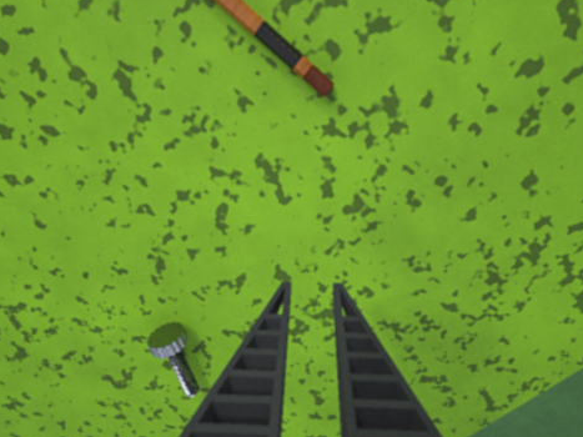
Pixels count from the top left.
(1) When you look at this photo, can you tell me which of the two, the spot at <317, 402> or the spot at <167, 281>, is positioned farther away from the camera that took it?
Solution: the spot at <317, 402>
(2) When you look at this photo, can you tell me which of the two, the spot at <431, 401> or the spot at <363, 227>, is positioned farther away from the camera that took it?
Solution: the spot at <431, 401>
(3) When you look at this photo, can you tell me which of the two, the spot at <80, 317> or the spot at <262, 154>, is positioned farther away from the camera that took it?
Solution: the spot at <80, 317>
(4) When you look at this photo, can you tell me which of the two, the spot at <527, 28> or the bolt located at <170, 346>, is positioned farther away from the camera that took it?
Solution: the bolt located at <170, 346>
